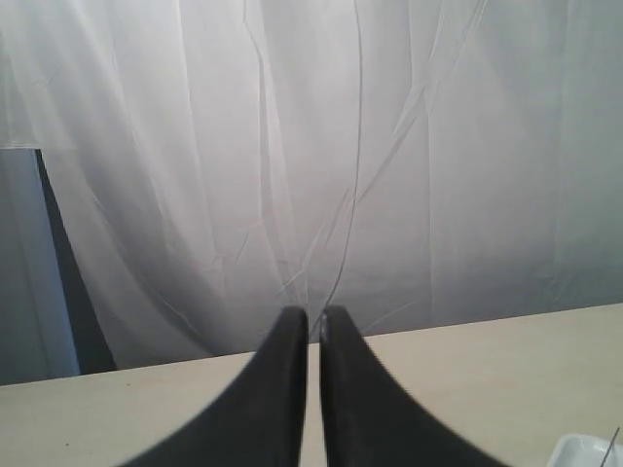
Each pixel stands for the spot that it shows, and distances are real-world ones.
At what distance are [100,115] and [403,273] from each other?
615 mm

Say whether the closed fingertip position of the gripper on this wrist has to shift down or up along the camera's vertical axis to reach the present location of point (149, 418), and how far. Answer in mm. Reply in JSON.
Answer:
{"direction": "down", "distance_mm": 234}

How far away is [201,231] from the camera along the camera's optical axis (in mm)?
877

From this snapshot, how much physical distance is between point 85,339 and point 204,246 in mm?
376

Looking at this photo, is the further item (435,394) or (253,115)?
(253,115)

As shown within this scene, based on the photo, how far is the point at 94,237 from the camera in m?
0.936

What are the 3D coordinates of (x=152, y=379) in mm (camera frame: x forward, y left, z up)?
(708, 231, -247)

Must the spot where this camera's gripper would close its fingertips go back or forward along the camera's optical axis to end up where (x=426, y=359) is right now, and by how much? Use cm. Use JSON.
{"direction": "forward", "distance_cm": 58.5}

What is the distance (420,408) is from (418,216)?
2.735ft

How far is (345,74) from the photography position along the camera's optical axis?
785 mm

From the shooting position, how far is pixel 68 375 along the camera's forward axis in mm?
1059

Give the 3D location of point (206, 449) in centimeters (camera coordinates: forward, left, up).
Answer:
(6.2, 1.3, -3.0)

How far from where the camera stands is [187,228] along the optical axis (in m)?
0.876

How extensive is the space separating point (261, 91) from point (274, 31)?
95 millimetres

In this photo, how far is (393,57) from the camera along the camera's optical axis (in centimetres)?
78.6

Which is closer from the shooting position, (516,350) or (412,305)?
(516,350)

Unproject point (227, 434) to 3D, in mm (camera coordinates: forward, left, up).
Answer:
(66, 11, -30)

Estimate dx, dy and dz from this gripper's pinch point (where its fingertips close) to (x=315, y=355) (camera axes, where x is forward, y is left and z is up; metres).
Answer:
(0.616, -0.007, -0.188)

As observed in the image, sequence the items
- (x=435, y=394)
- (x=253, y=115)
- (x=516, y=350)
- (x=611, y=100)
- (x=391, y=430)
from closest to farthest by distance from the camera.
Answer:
1. (x=391, y=430)
2. (x=435, y=394)
3. (x=516, y=350)
4. (x=253, y=115)
5. (x=611, y=100)

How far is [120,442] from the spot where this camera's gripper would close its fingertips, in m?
0.570

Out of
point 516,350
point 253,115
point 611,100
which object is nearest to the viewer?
point 516,350

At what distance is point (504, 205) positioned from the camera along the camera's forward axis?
35.31 inches

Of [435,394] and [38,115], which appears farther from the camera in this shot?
[38,115]

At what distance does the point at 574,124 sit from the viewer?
0.862 meters

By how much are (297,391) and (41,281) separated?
41.66 inches

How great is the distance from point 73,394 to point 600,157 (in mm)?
955

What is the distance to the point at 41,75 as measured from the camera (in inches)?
32.14
